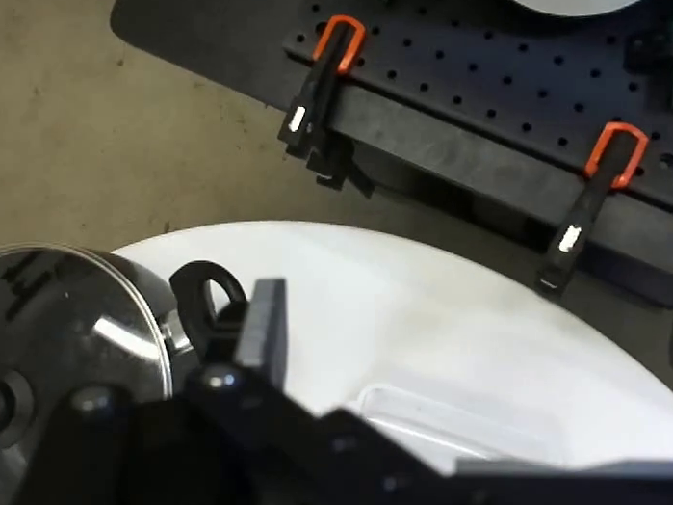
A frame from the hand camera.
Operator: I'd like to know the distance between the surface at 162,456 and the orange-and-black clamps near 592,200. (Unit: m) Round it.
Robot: The 3D distance between the surface at 162,456 and the orange-and-black clamps near 592,200 comes to 0.38 m.
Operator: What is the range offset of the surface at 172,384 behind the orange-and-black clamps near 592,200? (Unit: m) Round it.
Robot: Depth-wise, the surface at 172,384 exceeds the orange-and-black clamps near 592,200 by 0.10 m.
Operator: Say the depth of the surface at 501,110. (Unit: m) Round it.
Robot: From the lens, the surface at 501,110 is about 0.48 m away.
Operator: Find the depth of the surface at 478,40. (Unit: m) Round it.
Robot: The camera sees the surface at 478,40 at a depth of 0.49 m.
